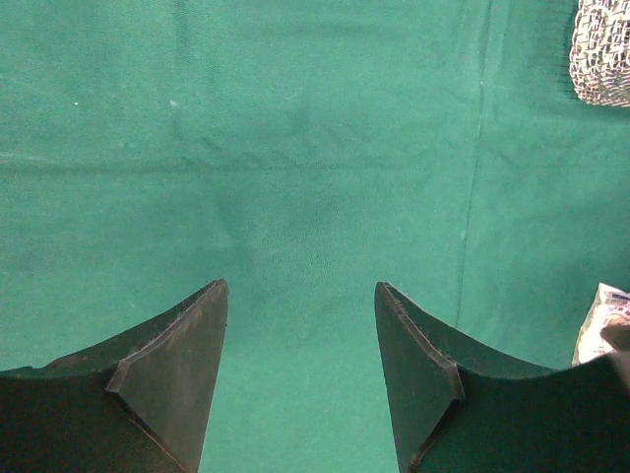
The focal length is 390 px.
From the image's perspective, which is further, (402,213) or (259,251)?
(402,213)

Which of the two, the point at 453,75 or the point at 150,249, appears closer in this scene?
the point at 150,249

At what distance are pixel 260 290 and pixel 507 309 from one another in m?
0.192

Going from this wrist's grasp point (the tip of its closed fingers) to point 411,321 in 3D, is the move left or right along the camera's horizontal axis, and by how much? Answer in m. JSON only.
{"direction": "right", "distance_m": 0.031}

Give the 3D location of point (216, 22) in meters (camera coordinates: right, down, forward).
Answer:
(-0.050, -0.107, 0.186)

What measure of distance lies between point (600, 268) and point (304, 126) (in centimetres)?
27.3

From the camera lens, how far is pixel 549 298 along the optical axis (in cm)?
30.4

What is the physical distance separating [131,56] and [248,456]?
247mm

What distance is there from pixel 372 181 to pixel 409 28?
0.290ft

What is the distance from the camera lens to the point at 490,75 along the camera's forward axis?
23.9 centimetres

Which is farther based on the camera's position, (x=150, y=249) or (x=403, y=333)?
(x=150, y=249)

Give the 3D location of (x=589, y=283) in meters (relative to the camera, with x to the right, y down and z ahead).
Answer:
(0.222, 0.034, 0.313)

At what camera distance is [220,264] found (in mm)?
218

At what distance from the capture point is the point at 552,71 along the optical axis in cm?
25.2

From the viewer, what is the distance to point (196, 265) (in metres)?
0.214

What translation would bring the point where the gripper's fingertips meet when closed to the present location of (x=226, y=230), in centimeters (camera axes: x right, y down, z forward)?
(-4.4, -2.5, 6.5)

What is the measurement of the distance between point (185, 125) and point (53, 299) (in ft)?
0.366

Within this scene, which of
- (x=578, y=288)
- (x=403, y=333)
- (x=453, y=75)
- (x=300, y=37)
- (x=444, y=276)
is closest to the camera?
(x=403, y=333)

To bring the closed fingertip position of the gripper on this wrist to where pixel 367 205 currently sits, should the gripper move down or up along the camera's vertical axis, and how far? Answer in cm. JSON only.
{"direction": "up", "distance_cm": 4.1}

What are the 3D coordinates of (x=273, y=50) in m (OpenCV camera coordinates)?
(-0.023, -0.098, 0.198)

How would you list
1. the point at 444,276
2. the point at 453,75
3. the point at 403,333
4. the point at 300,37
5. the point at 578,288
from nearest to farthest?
the point at 403,333 → the point at 300,37 → the point at 453,75 → the point at 444,276 → the point at 578,288

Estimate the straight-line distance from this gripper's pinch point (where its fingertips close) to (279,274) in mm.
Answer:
82

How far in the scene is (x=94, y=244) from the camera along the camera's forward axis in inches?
7.69

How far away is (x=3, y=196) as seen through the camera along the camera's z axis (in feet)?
0.584

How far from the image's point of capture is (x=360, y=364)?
264 mm

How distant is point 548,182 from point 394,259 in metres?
0.130

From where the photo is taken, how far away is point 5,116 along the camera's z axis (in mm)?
171
